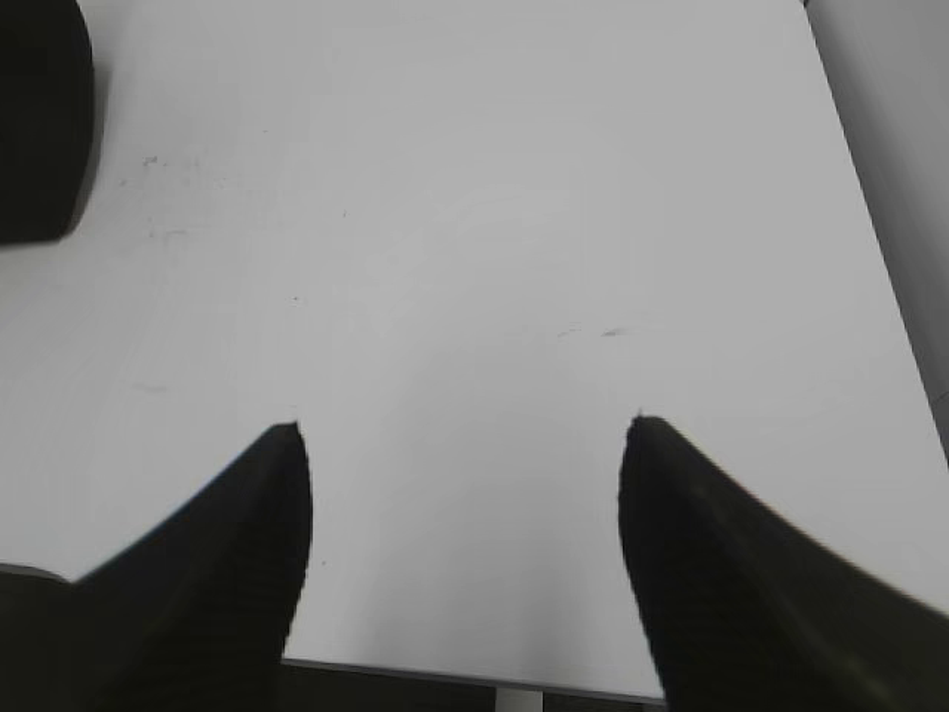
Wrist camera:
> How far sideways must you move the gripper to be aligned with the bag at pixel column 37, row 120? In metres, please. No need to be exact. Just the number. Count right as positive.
-0.20
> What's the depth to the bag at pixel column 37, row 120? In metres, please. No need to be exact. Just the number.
0.35
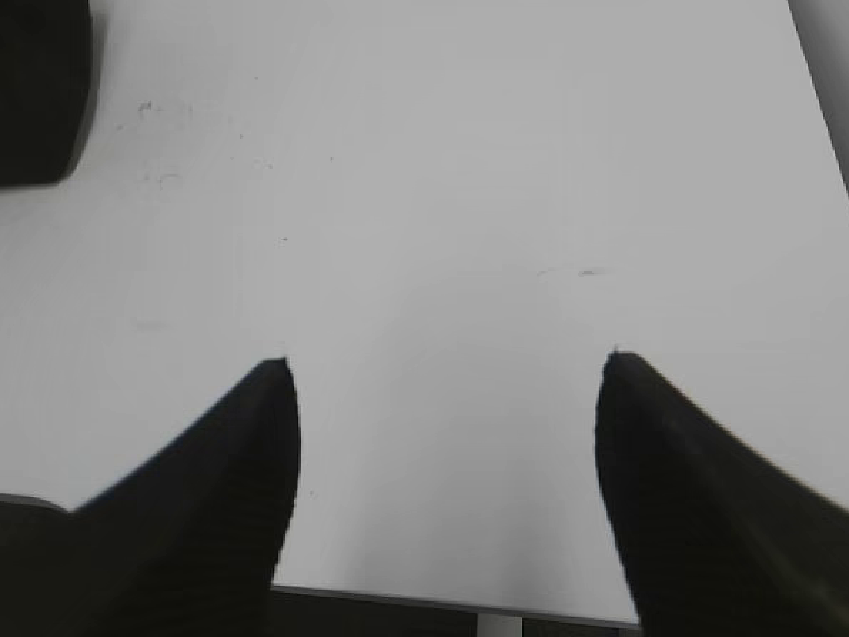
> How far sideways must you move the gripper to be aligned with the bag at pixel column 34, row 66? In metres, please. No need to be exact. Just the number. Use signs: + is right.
-0.20
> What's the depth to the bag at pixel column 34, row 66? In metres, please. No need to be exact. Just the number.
0.35
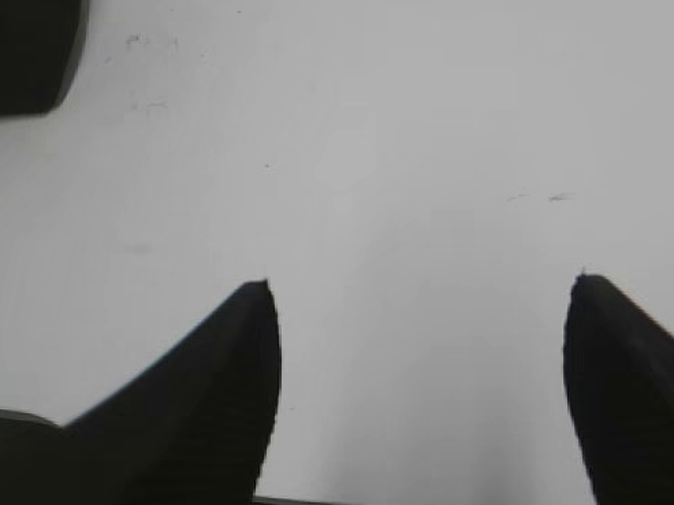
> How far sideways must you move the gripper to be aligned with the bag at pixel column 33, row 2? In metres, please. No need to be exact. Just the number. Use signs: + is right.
-0.20
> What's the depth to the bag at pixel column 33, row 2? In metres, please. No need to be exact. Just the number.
0.36
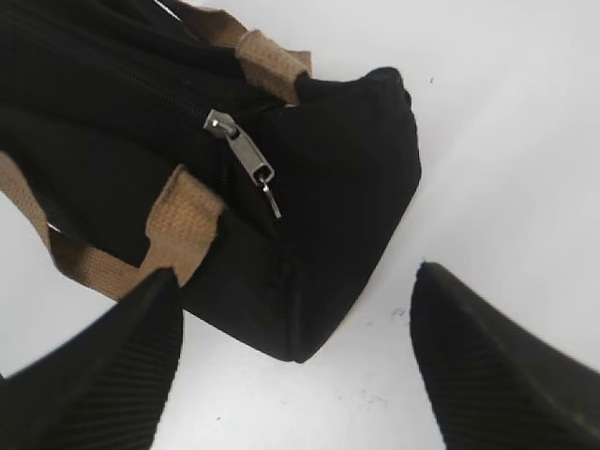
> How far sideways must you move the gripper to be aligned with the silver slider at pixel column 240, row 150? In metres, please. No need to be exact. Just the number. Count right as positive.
-0.02
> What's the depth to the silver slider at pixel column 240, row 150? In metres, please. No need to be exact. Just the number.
0.17
